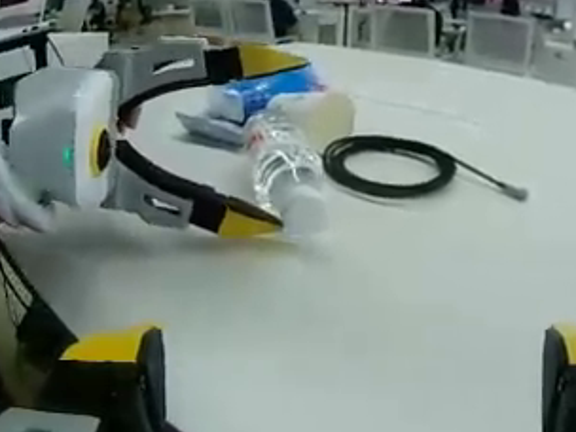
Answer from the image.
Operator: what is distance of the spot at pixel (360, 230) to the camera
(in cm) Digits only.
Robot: 31.1
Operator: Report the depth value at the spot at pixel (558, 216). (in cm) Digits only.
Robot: 31.3
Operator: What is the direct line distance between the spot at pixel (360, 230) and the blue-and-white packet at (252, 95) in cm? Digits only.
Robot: 24.3
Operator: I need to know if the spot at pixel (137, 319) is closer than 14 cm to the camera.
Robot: No
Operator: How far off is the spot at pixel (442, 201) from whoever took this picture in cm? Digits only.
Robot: 34.6
